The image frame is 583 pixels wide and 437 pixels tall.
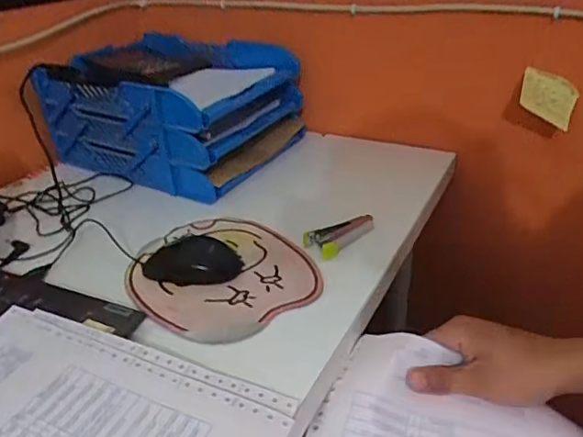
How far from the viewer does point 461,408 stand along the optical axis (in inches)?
18.13

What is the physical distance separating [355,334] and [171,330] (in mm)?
178

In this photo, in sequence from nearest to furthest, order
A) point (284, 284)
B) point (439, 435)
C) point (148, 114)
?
1. point (439, 435)
2. point (284, 284)
3. point (148, 114)

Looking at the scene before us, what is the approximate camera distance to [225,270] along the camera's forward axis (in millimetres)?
579

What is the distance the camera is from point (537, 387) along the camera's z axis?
1.514ft

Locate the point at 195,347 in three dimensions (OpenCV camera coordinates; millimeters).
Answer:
(-90, 120, 498)

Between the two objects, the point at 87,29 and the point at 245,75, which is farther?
the point at 87,29

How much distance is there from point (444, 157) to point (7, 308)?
68.6 centimetres

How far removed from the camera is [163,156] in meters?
0.73

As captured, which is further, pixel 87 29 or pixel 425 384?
pixel 87 29

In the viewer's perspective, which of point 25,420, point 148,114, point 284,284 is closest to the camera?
point 25,420

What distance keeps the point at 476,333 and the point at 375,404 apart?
0.11 meters

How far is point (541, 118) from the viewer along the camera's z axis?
0.71m

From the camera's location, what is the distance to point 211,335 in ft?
1.67

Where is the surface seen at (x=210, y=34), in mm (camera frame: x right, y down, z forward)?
(-154, -352, 1022)

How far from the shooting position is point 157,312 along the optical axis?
0.54 meters

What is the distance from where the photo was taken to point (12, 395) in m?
0.43

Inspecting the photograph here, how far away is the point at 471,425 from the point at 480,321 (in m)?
0.09

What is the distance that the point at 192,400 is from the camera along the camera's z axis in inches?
16.77

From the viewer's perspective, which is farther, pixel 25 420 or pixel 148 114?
pixel 148 114

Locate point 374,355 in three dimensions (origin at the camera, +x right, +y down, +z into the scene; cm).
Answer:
(7.7, 12.8, 49.9)

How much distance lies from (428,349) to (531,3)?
501mm

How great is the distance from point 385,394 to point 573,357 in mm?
162
